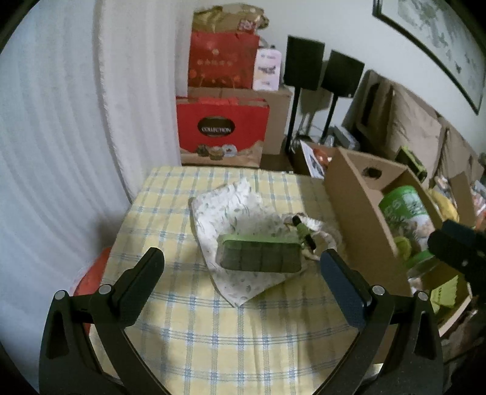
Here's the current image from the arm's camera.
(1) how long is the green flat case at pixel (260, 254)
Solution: My estimate is 11.3 cm.
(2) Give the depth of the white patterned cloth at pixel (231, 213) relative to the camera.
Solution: It's 27.6 cm away.
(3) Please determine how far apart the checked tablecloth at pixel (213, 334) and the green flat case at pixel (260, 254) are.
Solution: They're about 11.8 cm apart.
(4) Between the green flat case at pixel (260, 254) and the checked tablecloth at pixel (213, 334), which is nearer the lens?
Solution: the checked tablecloth
